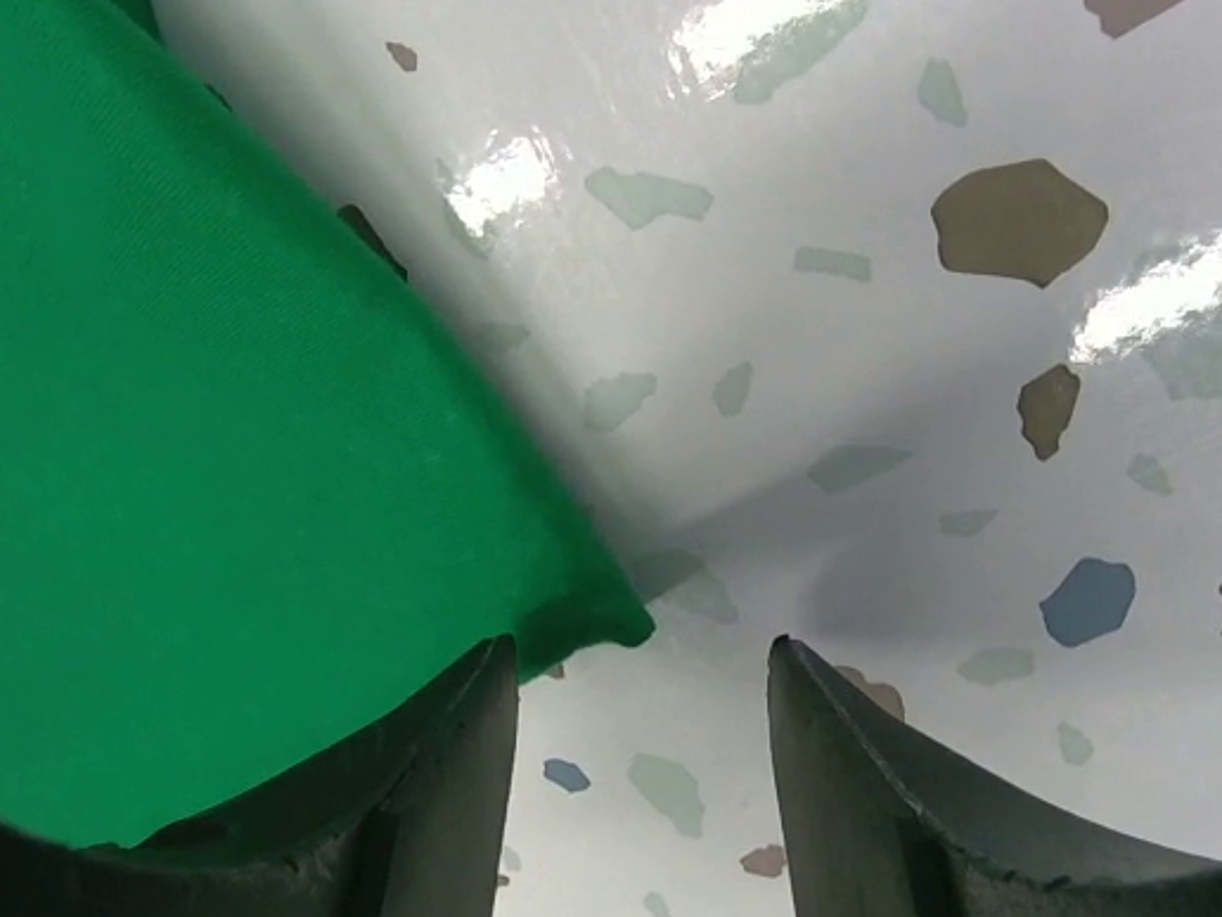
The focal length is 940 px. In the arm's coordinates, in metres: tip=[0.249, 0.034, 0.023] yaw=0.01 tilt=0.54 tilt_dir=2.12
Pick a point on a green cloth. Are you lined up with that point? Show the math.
Green cloth: pixel (207, 494)
Spot straight below the gripper: (668, 617)
Offset right in the picture ~ -0.088 m
Offset up in the picture ~ 0.016 m
Picture right, in the arm's axes = (cos(yaw), sin(yaw)) = (cos(0.01), sin(0.01)) = (1.000, 0.010)
Picture up, in the arm's axes = (-sin(yaw), cos(yaw)) = (-0.010, 1.000)
Move = offset right * picture right + offset up * picture up = -0.088 * (1.000, 0.010) + 0.016 * (-0.010, 1.000) = (-0.088, 0.015) m
Target = tip + move = (0.249, 0.034) + (-0.088, 0.015) = (0.161, 0.049) m
Distance to move = sqrt((-0.088)**2 + 0.015**2) = 0.089 m
Lined up (within 0.02 m)? 0.089 >= 0.02, so no
